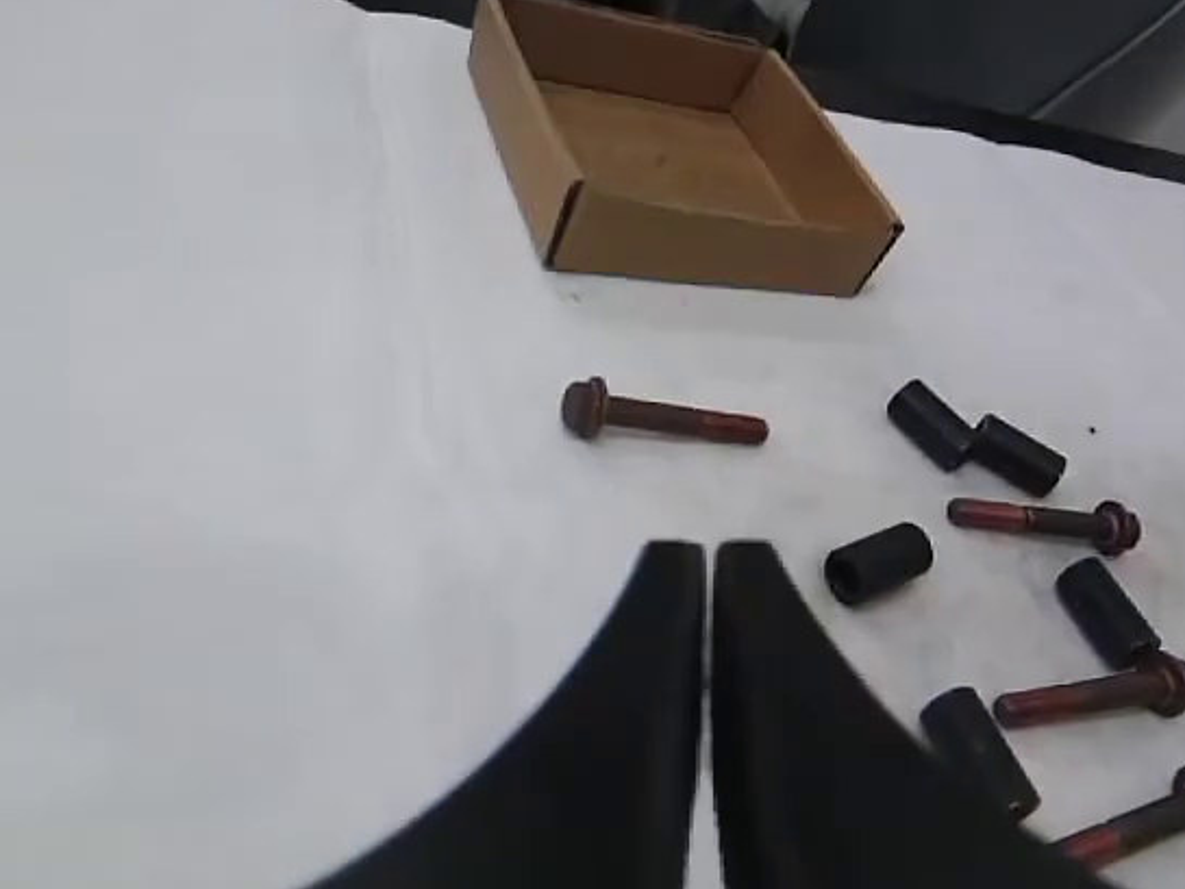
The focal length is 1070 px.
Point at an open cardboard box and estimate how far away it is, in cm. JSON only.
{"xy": [677, 148], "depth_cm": 51.8}
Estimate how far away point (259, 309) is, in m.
0.334
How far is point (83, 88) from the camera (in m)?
0.385
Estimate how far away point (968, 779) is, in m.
0.289
